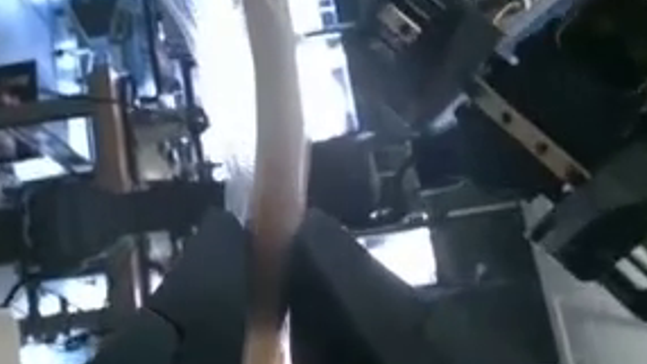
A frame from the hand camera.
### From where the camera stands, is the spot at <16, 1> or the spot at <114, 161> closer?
The spot at <114, 161>.

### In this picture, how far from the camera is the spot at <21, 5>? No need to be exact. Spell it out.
Thirteen feet.

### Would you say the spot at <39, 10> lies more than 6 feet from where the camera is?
Yes.

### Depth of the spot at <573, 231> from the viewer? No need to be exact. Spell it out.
One foot.

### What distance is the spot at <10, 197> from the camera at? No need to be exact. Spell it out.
Two feet.

